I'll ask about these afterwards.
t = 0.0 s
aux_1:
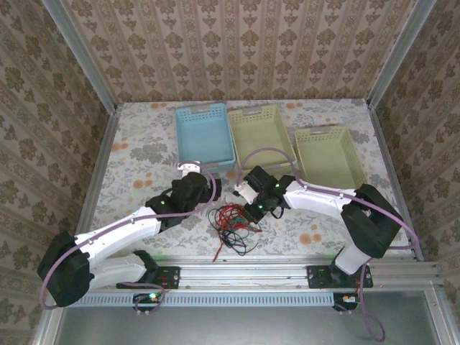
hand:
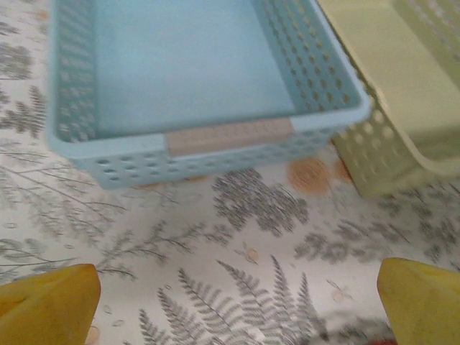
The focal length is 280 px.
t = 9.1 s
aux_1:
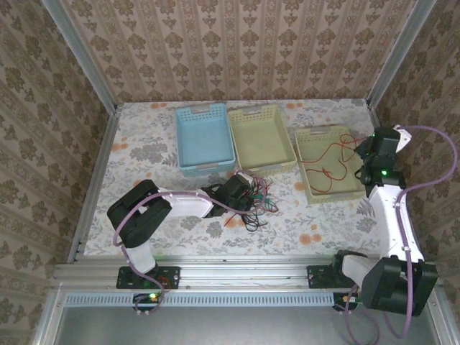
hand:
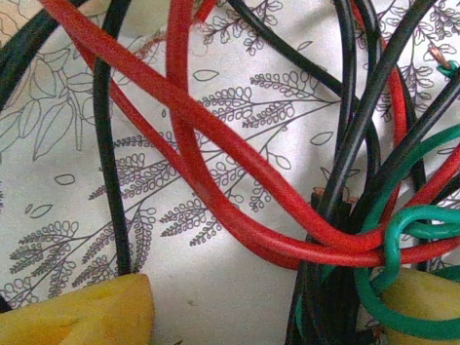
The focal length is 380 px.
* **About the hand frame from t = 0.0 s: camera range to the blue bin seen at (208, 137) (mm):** 167
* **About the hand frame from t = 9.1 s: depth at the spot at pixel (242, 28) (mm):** 107
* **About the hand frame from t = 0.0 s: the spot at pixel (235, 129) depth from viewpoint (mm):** 172
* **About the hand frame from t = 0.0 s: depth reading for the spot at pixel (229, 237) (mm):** 225
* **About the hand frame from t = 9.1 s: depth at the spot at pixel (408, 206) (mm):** 74
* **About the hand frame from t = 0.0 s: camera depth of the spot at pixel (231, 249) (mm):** 221
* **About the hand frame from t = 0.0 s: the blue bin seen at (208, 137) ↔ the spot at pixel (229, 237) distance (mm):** 94
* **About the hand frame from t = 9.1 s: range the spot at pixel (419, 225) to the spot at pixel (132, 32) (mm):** 91
